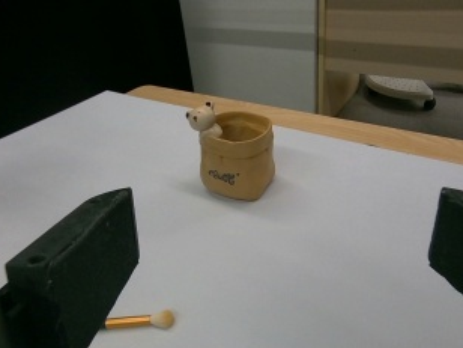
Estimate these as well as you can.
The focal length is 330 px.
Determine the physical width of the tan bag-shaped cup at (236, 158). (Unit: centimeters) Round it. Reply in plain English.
Side to side, the width of the tan bag-shaped cup at (236, 158) is about 7 cm.
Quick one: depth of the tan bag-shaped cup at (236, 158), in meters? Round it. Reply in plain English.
The tan bag-shaped cup at (236, 158) has a depth from the camera of 0.33 m.
